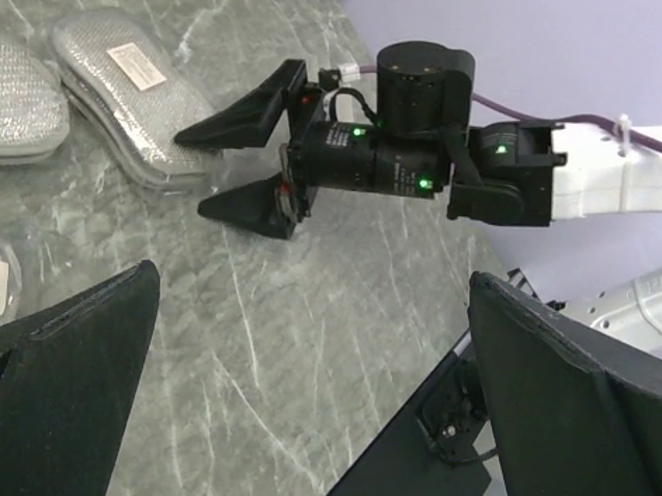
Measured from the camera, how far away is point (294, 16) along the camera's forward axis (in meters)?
0.74

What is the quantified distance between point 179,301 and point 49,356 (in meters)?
0.35

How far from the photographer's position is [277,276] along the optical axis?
521 mm

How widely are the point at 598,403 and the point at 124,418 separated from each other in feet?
0.35

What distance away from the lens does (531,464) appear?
9.8 centimetres

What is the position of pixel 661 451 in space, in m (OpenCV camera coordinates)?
(0.034, 0.021, 0.057)

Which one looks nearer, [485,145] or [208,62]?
[485,145]

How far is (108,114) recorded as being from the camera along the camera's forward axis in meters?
0.41

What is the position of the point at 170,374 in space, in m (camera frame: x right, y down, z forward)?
(-0.118, 0.093, 0.410)

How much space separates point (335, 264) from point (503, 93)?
0.40 m

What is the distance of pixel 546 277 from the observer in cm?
84.9

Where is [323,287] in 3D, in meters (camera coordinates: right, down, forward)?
(-0.007, 0.039, 0.557)

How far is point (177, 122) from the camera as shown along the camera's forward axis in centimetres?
43.8

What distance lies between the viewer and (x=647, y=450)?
0.06m

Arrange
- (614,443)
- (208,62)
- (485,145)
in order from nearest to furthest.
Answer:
(614,443), (485,145), (208,62)

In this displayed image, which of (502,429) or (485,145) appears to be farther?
(485,145)

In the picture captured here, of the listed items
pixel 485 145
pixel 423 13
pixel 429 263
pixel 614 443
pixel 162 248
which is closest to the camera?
pixel 614 443

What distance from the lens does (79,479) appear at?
112 millimetres

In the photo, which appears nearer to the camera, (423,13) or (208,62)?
(208,62)

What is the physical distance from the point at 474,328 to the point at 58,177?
14.60 inches

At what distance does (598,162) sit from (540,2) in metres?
0.45

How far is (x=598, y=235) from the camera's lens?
78.9cm

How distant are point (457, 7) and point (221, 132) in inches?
20.64
